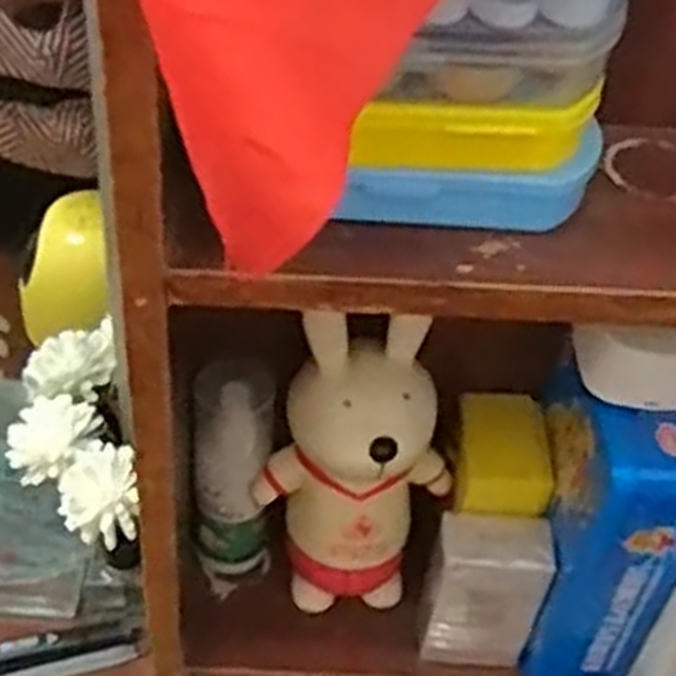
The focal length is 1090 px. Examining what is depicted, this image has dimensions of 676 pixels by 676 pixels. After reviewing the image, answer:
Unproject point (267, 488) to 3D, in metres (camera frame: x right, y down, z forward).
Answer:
(-0.035, 0.074, 0.538)

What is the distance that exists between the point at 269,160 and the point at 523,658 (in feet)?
1.26

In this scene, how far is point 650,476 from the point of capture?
44.7 cm

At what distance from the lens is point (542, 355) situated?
0.55 meters

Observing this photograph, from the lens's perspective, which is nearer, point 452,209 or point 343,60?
point 343,60

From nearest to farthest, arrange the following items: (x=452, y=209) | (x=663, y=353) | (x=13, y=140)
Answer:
(x=452, y=209)
(x=663, y=353)
(x=13, y=140)

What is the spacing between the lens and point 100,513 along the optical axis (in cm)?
51.4

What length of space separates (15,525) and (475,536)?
256 millimetres

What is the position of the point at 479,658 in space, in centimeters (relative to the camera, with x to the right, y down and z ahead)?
(7.4, 16.9, 57.3)

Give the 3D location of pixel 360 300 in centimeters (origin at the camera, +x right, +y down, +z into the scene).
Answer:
(0.8, -1.3, 37.1)

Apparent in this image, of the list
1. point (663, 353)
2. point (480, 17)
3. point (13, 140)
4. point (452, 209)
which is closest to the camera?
point (480, 17)

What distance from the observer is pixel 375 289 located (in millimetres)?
369

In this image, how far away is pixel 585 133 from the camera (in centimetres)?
37.7

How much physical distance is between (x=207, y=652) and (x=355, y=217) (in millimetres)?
299

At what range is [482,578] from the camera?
515mm

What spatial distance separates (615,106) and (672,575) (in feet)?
0.67

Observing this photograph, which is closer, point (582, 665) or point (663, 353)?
point (663, 353)

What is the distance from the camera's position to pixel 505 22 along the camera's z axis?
0.34m

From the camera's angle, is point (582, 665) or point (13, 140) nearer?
point (582, 665)

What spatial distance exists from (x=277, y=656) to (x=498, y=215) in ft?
1.01

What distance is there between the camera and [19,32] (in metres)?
0.80

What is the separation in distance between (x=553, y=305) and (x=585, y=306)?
0.01 meters

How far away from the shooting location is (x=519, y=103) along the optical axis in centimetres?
36.1
